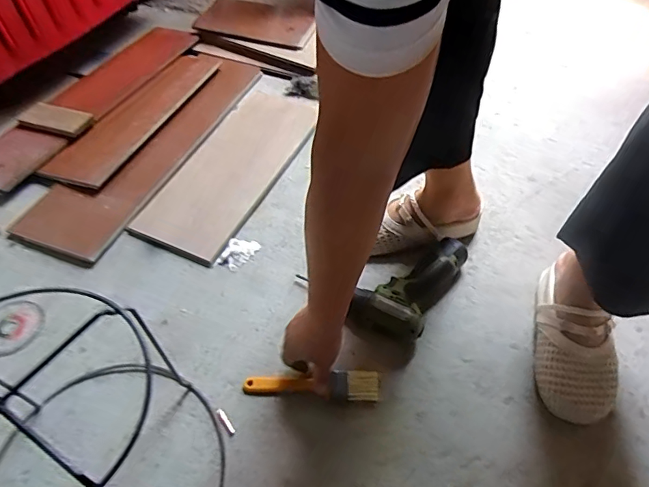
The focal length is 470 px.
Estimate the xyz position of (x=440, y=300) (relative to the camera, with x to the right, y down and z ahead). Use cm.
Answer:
(17.9, 8.8, 70.9)

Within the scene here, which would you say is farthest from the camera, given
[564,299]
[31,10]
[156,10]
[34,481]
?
[156,10]

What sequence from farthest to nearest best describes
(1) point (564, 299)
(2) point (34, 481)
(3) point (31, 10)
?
(3) point (31, 10), (1) point (564, 299), (2) point (34, 481)

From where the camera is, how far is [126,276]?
0.730 meters

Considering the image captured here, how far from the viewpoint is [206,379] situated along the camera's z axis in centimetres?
64.4

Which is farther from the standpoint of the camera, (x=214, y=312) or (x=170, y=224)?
(x=170, y=224)

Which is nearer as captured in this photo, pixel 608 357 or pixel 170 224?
pixel 608 357

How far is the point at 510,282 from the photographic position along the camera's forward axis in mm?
728

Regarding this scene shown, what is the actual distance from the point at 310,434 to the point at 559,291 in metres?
0.398

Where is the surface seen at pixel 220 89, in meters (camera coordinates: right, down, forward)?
(-0.231, -0.344, 1.053)

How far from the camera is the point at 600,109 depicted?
0.968 m

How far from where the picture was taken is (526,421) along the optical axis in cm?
60.6

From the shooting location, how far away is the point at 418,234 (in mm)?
745

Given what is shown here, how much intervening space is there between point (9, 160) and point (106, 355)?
44.6 cm

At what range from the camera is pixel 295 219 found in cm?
80.5

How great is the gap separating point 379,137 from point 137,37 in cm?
104.2

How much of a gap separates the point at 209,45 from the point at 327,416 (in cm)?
92.7

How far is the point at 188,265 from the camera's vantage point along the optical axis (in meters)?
0.754

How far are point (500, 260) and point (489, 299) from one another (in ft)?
0.277

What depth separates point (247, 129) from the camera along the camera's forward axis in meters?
0.984

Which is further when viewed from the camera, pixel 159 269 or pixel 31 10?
pixel 31 10

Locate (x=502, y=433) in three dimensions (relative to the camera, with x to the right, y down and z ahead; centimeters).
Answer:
(23.3, 24.8, 60.0)

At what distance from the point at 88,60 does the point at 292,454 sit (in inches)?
38.66
